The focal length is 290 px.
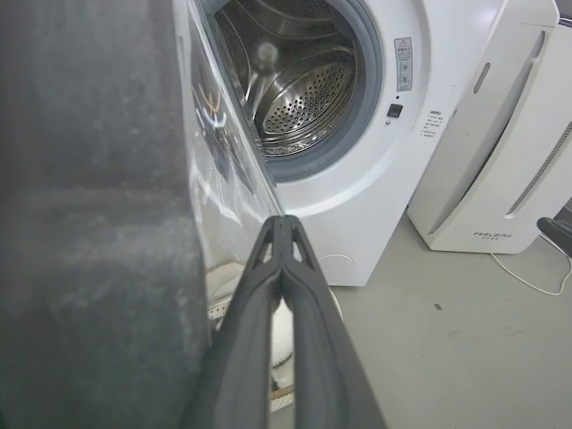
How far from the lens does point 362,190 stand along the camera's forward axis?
1.887ft

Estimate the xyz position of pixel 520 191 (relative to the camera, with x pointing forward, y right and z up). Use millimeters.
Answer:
(821, 680, 66)

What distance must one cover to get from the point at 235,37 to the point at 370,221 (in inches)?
22.32

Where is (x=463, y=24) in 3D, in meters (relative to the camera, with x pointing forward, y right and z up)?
(0.406, 0.260, 0.279)

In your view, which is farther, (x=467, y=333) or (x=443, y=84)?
(x=467, y=333)

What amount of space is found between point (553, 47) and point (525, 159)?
0.910ft

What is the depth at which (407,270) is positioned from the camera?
894 mm

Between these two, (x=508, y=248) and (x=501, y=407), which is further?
(x=508, y=248)

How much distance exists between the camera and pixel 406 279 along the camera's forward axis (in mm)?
864

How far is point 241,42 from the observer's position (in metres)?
0.74

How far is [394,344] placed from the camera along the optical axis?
684 mm

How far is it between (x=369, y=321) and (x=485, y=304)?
1.260 ft

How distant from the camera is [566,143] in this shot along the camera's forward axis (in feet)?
2.39

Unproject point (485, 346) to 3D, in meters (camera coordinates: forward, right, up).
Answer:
(0.717, 0.498, -0.332)

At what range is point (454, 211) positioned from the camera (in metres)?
0.88

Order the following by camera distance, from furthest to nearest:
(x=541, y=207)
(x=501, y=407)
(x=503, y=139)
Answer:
1. (x=541, y=207)
2. (x=503, y=139)
3. (x=501, y=407)

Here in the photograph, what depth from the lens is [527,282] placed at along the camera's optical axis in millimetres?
932

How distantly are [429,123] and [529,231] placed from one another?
740 mm

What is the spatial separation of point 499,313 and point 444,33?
0.77m

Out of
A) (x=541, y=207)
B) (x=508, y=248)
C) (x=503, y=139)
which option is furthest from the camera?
(x=508, y=248)

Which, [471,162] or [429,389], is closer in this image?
[429,389]

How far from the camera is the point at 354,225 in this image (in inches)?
24.86

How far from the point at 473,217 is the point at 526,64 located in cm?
43.1
